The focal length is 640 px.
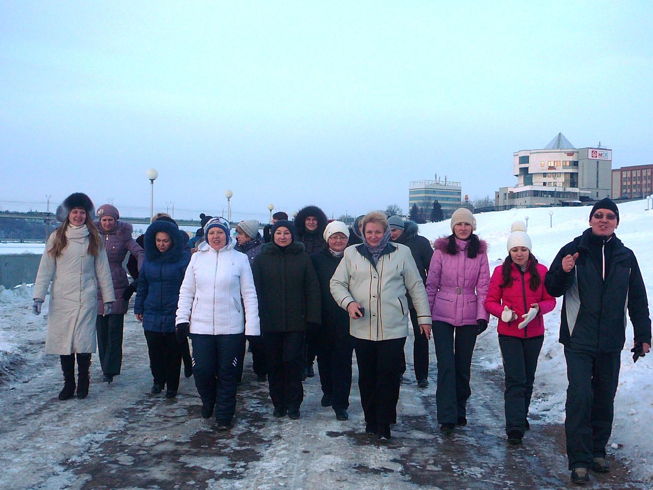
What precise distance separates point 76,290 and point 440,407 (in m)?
4.17

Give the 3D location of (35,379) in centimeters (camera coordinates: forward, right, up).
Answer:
(803, -356, -165)

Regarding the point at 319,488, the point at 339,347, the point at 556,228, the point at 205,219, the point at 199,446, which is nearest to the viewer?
the point at 319,488

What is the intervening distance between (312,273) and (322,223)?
6.87 ft

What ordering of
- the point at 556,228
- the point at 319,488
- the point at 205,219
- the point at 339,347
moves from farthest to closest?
1. the point at 556,228
2. the point at 205,219
3. the point at 339,347
4. the point at 319,488

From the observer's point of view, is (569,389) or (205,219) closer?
(569,389)

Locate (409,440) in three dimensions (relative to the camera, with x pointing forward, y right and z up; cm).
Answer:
(573, 74, -175)

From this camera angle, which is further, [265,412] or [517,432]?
[265,412]

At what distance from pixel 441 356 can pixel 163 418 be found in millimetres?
2785

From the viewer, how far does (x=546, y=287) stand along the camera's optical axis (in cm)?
510

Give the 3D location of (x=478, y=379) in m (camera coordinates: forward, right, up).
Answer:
(8.44, 2.01, -1.79)

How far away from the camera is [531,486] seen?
463 cm

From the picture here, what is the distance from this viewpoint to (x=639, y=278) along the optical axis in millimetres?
4956

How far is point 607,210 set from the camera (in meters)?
4.87

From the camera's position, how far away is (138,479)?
4613mm

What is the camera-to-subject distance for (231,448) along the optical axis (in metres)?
5.41

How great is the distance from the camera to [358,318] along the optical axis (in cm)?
581

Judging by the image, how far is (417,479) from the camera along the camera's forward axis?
15.4 ft

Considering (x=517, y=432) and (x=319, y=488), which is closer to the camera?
(x=319, y=488)

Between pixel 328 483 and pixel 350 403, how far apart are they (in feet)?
8.70

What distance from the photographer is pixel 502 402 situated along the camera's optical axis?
23.7 feet

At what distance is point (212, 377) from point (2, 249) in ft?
101

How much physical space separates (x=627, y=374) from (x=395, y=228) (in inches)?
130
